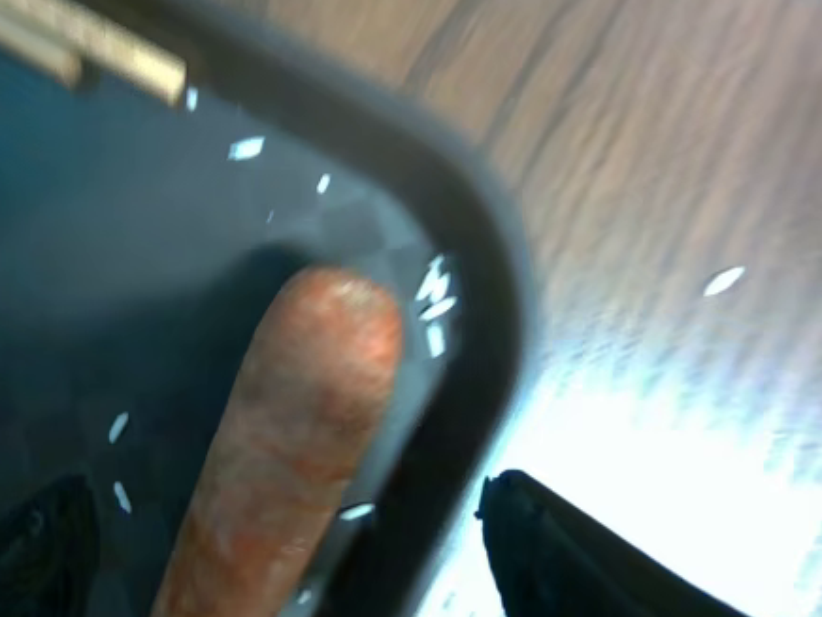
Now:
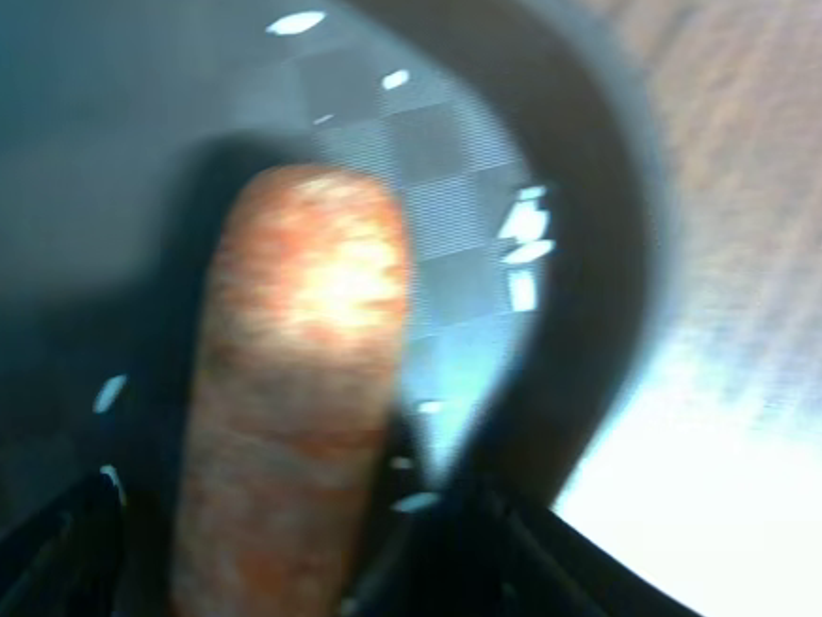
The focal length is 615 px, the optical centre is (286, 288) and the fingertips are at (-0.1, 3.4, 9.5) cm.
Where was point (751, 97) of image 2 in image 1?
[625, 173]
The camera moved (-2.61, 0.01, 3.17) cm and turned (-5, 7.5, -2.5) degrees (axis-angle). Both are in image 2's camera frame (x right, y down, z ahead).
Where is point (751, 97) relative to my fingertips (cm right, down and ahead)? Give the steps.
Match in image 1: (625, 173)
Lens distortion: small
Corrected for the turn = (625, 173) rotated by (5, -7.5, 2.5) degrees = (537, 138)
Shift in x = 537 - 751 = -214 px
Pixels from centre = 537 - 286 = 251 px
Depth = (focal length * move right - pixels from centre * move ahead) / shift = (615 * (-2.61) - 251 * 3.17) / (-214) = (-1605.15 - 795.67) / (-214) = -2400.82 / (-214) = 11.2 cm
Right of the camera ≈ 8.6 cm
Down from the camera ≈ -3.6 cm
From the fingertips = (right, down, depth) - fingertips = (8.6, -3.6, 11.2) - (-0.1, 3.4, 9.5) = (8.7, -7.0, 1.7) cm
Between the fingers? no
